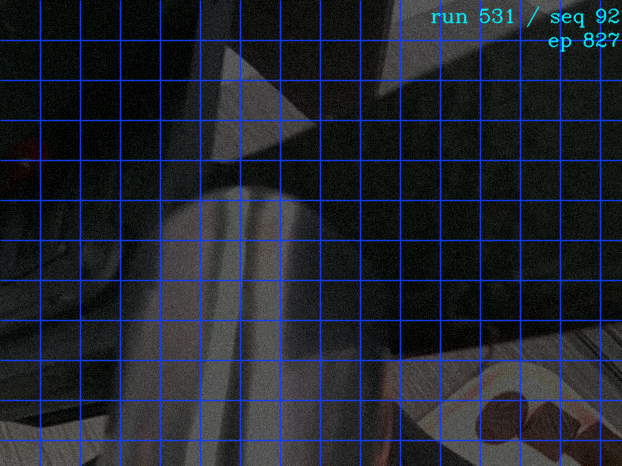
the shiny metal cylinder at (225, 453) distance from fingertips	10 centimeters.
